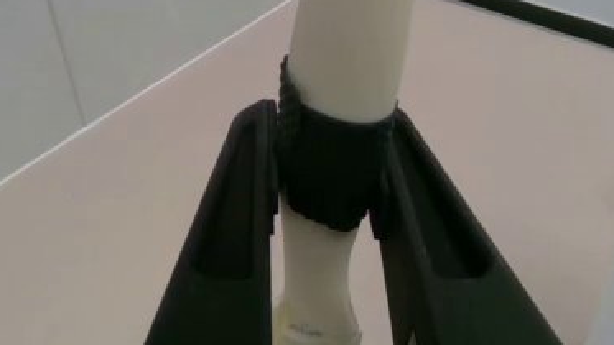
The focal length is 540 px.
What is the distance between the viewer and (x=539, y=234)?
631 millimetres

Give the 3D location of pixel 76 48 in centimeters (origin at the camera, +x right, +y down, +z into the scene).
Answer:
(-24.5, -13.2, 55.5)

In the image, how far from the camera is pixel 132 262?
555mm

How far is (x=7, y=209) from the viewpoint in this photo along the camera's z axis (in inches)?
22.21

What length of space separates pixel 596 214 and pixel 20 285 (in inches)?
25.54

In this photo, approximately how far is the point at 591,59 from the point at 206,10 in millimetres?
635

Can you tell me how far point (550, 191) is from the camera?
0.687m

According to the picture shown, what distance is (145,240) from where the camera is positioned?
57.5 cm

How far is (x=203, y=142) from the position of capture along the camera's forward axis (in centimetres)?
67.2

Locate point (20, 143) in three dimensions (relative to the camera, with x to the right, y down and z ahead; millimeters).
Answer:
(-302, -30, 553)

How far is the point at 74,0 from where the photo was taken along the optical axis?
529mm

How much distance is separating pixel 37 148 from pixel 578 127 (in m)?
0.715

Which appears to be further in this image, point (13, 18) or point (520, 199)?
point (520, 199)

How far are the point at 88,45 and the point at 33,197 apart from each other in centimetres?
17.9

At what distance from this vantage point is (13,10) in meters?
0.478

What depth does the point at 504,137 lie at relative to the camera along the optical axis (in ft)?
2.430

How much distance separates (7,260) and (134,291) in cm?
13.4

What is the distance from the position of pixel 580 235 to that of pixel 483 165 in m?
0.137

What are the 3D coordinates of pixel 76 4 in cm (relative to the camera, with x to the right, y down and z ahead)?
(-23.5, -17.2, 53.2)
